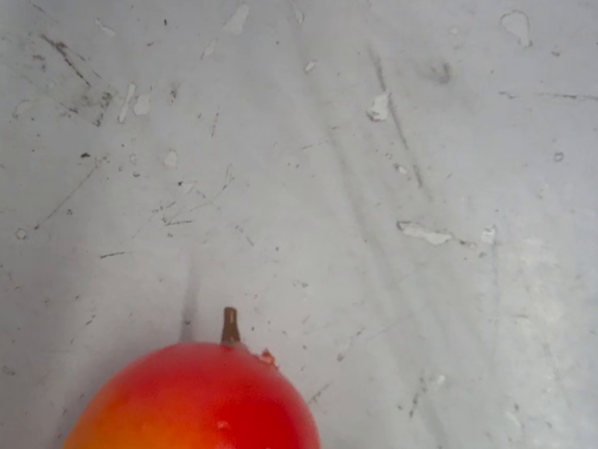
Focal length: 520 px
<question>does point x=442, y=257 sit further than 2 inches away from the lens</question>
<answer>yep</answer>
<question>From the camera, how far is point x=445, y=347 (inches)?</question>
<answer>5.1</answer>
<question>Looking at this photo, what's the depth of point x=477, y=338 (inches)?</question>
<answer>5.2</answer>
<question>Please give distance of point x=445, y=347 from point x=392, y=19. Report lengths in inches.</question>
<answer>3.2</answer>
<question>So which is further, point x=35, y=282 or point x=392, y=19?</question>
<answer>point x=392, y=19</answer>
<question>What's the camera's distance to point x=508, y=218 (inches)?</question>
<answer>5.5</answer>
